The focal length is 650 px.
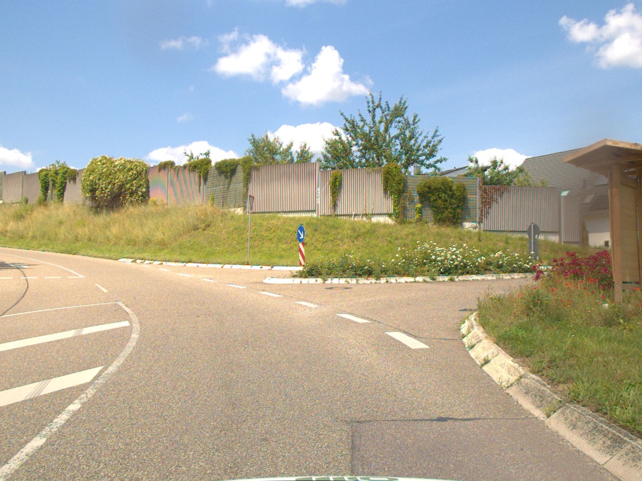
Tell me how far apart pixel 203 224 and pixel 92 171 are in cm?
1790

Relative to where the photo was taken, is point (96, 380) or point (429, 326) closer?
point (96, 380)

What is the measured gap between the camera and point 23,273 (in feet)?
82.4

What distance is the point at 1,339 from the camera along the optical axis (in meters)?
9.91

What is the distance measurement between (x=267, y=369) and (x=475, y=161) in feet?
138

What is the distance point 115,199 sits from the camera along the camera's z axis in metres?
51.9

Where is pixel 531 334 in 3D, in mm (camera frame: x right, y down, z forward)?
(2507, 1071, 7741)

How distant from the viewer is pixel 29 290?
18748 millimetres

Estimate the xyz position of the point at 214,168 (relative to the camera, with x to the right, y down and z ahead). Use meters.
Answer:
(-7.41, -4.78, 45.12)

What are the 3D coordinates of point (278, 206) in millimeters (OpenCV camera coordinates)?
(-2719, -2070, 41331)

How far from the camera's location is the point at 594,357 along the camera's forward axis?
21.5 ft

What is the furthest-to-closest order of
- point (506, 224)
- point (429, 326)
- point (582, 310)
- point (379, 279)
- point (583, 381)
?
point (506, 224), point (379, 279), point (429, 326), point (582, 310), point (583, 381)

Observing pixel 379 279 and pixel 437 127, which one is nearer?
pixel 379 279

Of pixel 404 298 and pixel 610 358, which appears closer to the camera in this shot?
pixel 610 358

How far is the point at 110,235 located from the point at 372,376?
4202 centimetres

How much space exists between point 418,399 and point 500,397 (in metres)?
0.78

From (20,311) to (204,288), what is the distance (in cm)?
655

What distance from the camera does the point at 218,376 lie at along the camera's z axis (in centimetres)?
713

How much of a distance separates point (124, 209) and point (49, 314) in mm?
38931

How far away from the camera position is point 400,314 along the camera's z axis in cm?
1287

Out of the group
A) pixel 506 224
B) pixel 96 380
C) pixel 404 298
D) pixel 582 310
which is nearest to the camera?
pixel 96 380

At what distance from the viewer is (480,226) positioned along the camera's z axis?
39.0 metres

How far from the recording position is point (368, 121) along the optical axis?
42.5 metres
